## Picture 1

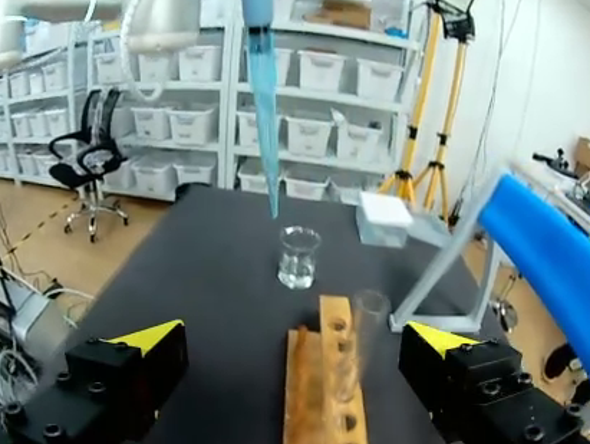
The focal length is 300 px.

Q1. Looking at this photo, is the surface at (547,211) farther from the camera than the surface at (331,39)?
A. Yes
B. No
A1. B. No

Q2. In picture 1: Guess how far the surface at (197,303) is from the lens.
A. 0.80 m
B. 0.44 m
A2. B. 0.44 m

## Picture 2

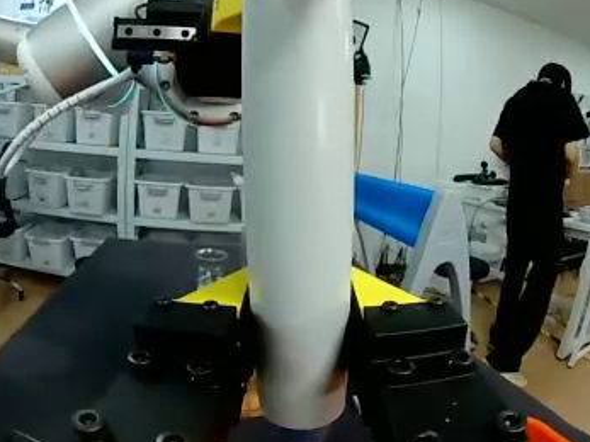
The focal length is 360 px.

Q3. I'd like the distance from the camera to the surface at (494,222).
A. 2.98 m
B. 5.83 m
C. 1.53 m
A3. A. 2.98 m

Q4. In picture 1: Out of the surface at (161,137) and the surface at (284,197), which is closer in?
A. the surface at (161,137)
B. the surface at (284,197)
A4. B. the surface at (284,197)

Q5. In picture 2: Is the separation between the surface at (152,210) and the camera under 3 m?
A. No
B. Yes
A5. B. Yes

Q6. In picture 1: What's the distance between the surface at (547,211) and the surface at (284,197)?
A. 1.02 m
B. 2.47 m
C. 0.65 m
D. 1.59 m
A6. C. 0.65 m

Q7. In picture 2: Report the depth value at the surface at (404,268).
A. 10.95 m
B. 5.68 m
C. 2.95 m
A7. C. 2.95 m

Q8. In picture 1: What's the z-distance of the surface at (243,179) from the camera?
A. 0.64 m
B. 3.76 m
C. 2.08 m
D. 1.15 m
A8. C. 2.08 m

